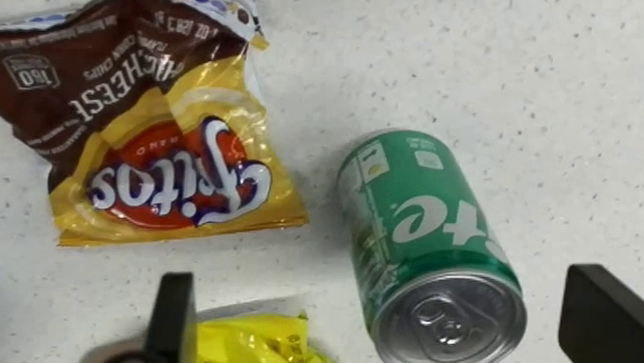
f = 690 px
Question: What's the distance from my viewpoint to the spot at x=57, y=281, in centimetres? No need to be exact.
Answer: Estimated at 34 cm.

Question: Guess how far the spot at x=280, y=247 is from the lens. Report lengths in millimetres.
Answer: The depth is 349 mm.

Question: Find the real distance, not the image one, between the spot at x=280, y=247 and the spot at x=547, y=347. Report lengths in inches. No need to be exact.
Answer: Approximately 7 in.

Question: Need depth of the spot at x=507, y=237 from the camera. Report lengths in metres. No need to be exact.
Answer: Somewhere near 0.36 m.

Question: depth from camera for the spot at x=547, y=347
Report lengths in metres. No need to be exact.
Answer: Somewhere near 0.41 m.

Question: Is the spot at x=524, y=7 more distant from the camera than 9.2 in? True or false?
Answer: True.

